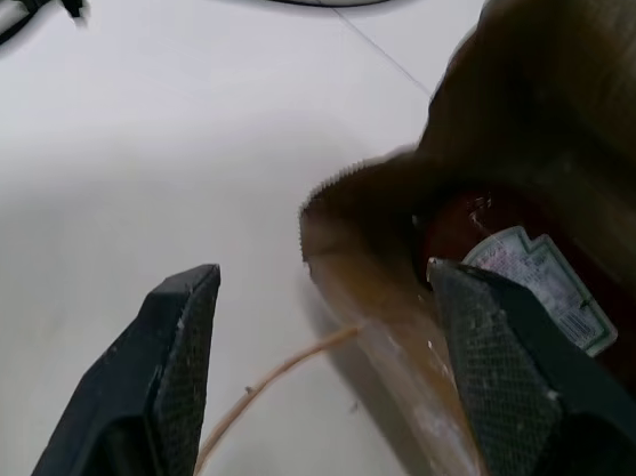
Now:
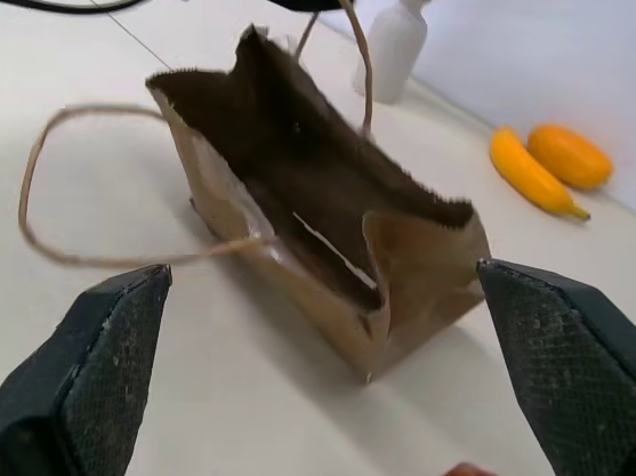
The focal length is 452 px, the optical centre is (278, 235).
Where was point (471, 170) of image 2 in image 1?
out of view
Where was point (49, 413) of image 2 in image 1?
on the gripper
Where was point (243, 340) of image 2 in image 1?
hidden
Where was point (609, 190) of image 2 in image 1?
out of view
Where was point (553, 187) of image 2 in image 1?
out of view
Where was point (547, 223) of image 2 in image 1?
out of view
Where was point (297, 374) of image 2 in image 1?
hidden
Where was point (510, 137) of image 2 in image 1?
out of view
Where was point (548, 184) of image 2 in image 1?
out of view
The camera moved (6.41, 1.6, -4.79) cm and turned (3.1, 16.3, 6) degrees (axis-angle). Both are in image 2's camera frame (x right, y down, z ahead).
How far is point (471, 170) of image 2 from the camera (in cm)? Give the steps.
Same point in image 1: out of view, so can't triangulate
Depth ~ 55.6 cm
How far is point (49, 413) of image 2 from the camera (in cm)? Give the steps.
Same point in image 1: it moves with the camera, so can't triangulate
Depth ~ 5.6 cm
